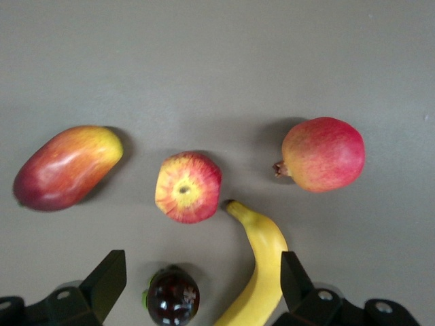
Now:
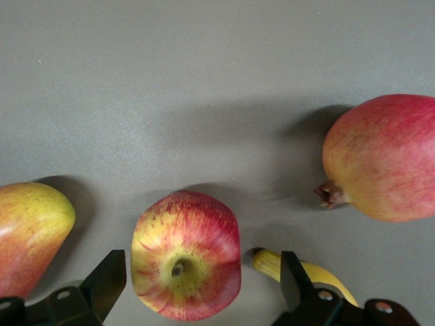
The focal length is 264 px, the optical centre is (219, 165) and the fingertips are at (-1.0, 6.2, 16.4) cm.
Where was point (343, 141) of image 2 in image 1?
[291, 138]
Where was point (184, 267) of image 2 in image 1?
[187, 190]
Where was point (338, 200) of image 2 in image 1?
[283, 172]
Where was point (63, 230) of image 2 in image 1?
[115, 159]
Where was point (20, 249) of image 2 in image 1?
[91, 164]
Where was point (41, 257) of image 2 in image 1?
[99, 172]
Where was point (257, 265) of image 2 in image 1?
[229, 209]
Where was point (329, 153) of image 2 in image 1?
[284, 143]
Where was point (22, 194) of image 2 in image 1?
[97, 132]
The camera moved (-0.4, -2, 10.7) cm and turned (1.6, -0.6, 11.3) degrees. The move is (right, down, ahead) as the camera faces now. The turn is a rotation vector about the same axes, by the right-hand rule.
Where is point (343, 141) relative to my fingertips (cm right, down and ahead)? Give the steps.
Same point in image 1: (291, 138)
Lens distortion: small
Corrected for the turn = (291, 138) rotated by (-1.6, 0.6, -11.3) degrees = (288, 131)
Parallax in x = 288 − 343 = -55 px
Pixels from centre = 288 − 219 = 69 px
Depth = (focal length × move right − pixels from centre × move ahead) ÷ parallax = (264 × (-0.4) − 69 × 10.7) ÷ (-55) = (-105.6 − 738.3) ÷ (-55) = -843.9 ÷ (-55) = 15.3 cm
Right of the camera = (x − centre x) × depth ÷ focal length = (343 − 219) × 15.3 ÷ 264 = 7.2 cm
Down from the camera = (y − centre y) × depth ÷ focal length = (141 − 165) × 15.3 ÷ 264 = -1.4 cm
From the fingertips = (right, down, depth) − fingertips = (7.2, -1.4, 15.3) − (-1.0, 6.2, 16.4) = (8.2, -7.6, -1.1) cm
If I closed now, would that point be between the fingertips? no
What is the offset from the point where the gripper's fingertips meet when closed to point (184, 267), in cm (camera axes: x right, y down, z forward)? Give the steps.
Same point in image 1: (187, 190)
Lens distortion: small
Corrected for the turn = (187, 190) rotated by (-1.6, 0.6, -11.3) degrees = (196, 203)
Parallax in y = 203 − 267 = -64 px
Pixels from centre = 203 − 165 = 38 px
Depth = (focal length × move down − pixels from centre × move ahead) ÷ parallax = (264 × (-2) − 38 × 10.7) ÷ (-64) = (-528 − 406.6) ÷ (-64) = -934.6 ÷ (-64) = 14.6 cm
Right of the camera = (x − centre x) × depth ÷ focal length = (184 − 219) × 14.6 ÷ 264 = -1.9 cm
Down from the camera = (y − centre y) × depth ÷ focal length = (267 − 165) × 14.6 ÷ 264 = 5.6 cm
From the fingertips = (right, down, depth) − fingertips = (-1.9, 5.6, 14.6) − (-1.0, 6.2, 16.4) = (-0.9, -0.6, -1.8) cm
If I closed now, would that point be between the fingertips? yes
